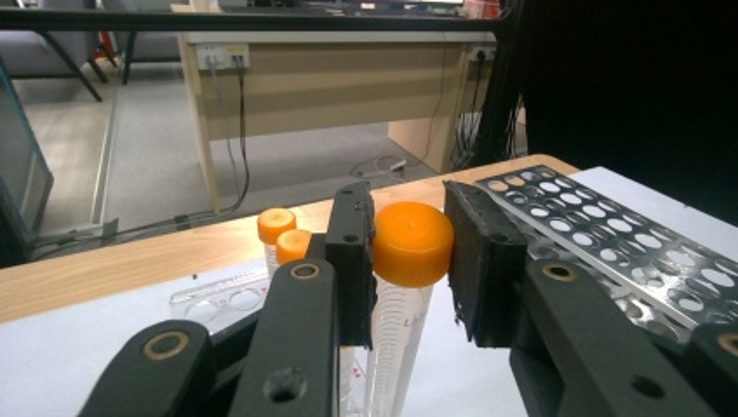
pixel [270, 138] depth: 233.5 centimetres
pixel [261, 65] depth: 134.9 centimetres
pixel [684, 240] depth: 29.6 centimetres
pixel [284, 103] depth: 145.6 centimetres
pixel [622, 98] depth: 107.1 centimetres
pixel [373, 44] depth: 148.5 centimetres
